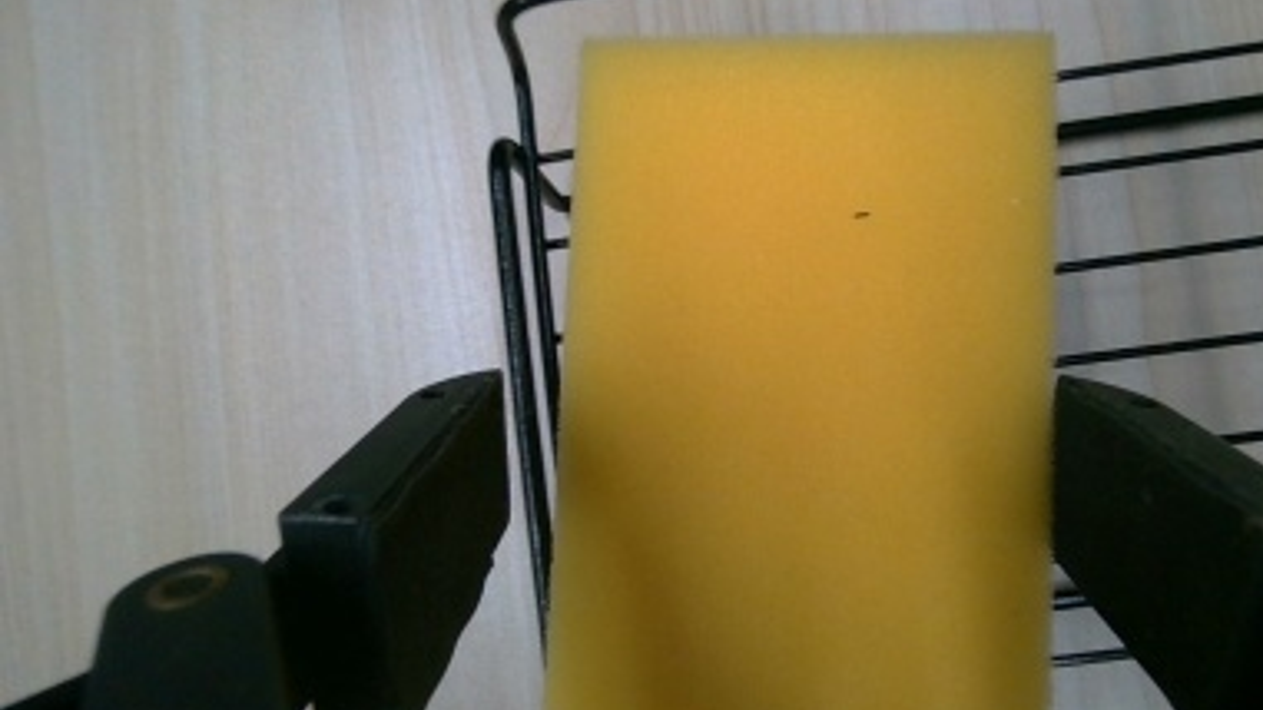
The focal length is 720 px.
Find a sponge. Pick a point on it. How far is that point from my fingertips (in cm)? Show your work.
Where the fingertips would meet: pixel (758, 399), depth: about 11.2 cm
Sponge: pixel (803, 396), depth: about 10.3 cm
Forward = object depth - fingertip depth = 10.3 - 11.2 = -0.9 cm
Right of the fingertips: about 0.6 cm
Down from the fingertips: about -0.1 cm
Straight-line distance = sqrt(forward^2 + right^2 + down^2) = sqrt((-0.9)^2 + 0.6^2 + (-0.1)^2) = 1.1 cm
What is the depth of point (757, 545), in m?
0.101
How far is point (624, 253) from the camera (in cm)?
10.6
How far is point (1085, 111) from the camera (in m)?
0.168
